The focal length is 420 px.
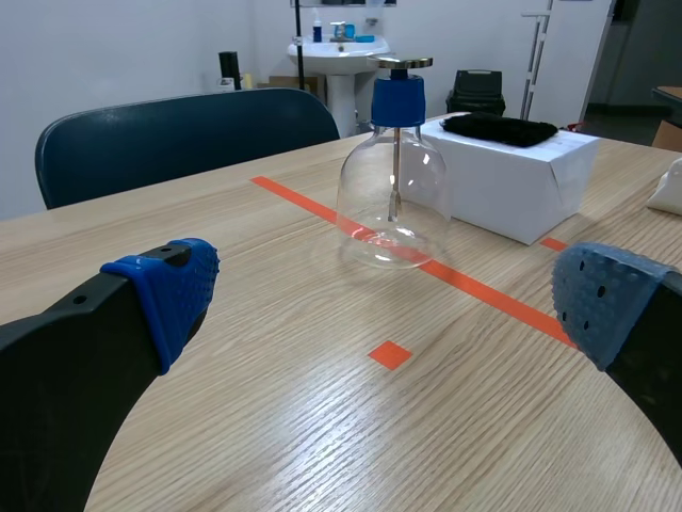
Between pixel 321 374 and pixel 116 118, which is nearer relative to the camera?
pixel 321 374

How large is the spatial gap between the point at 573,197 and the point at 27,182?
1.472m

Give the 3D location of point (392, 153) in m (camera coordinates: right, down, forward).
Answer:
(0.034, -0.079, 0.301)

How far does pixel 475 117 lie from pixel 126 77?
4.407 ft

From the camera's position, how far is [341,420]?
220 millimetres

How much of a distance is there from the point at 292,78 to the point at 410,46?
2.399 ft

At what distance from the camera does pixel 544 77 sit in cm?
255.2

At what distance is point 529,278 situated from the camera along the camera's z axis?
331mm

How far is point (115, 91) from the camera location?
51.67 inches

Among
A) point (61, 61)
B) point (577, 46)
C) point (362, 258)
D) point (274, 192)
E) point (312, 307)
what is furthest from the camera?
point (577, 46)

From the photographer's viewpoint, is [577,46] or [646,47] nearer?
[577,46]

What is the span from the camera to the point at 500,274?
33.8cm

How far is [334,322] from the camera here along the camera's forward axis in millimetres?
288

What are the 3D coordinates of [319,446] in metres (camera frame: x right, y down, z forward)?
(-0.013, 0.091, 0.207)

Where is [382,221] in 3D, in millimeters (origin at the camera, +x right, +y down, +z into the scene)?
(28, -32, 314)

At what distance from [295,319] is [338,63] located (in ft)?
6.993

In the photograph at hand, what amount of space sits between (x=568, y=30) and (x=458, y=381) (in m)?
2.876

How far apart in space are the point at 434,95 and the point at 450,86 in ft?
0.352

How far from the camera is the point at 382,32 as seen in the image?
242.9 cm

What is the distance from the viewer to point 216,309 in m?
0.300

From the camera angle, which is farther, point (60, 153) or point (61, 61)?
point (61, 61)

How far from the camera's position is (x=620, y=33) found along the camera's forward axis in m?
4.025

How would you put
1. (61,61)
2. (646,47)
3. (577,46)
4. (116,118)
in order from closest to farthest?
1. (116,118)
2. (61,61)
3. (577,46)
4. (646,47)
